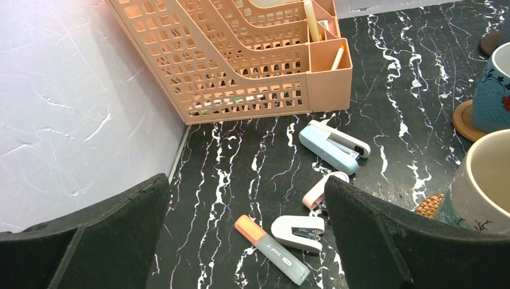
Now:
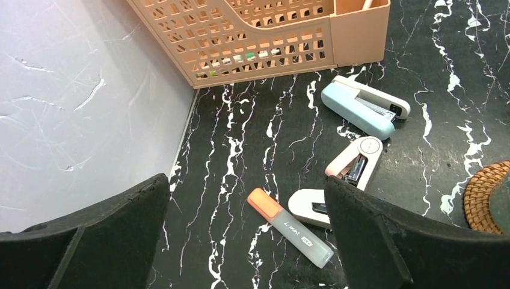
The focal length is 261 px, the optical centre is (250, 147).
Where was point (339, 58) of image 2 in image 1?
[314, 105]
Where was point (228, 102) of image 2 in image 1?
[218, 138]
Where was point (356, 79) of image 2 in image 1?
[327, 123]
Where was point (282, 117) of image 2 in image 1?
[265, 153]
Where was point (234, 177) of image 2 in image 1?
[222, 205]
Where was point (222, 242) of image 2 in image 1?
[211, 264]
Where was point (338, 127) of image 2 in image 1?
[313, 163]
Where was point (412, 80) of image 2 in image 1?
[372, 126]
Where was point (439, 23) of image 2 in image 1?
[392, 82]
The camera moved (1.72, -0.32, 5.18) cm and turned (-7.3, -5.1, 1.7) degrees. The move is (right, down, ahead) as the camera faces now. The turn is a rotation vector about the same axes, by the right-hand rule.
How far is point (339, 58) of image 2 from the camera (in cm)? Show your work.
Match in image 1: (314, 105)
Lens distortion: small
Without the rotation = (314, 105) rotated by (7.3, 5.1, -1.7) degrees = (340, 66)
Parallax in y = 66 - 58 = 8 px, too small to triangulate
Depth: about 37.9 cm
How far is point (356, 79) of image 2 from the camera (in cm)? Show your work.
Match in image 1: (327, 123)
Lens distortion: small
Without the rotation = (327, 123) rotated by (7.3, 5.1, -1.7) degrees = (354, 85)
Parallax in y = 85 - 79 = 6 px, too small to triangulate
Depth: about 37.4 cm
